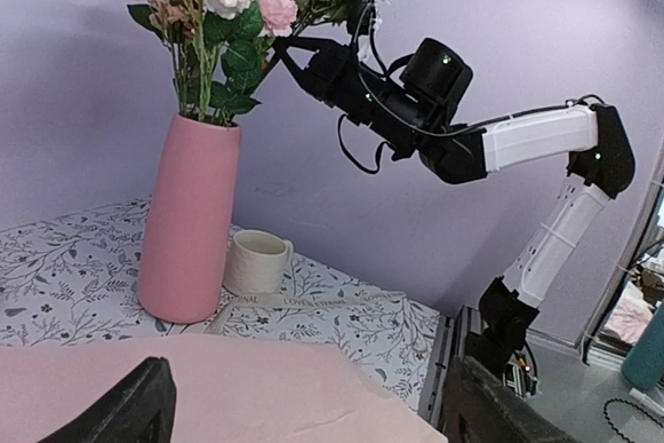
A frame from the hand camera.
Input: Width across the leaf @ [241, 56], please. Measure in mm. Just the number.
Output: 34
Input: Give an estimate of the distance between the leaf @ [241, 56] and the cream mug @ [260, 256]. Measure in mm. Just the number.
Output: 309
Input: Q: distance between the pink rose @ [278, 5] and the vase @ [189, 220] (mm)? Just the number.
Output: 264
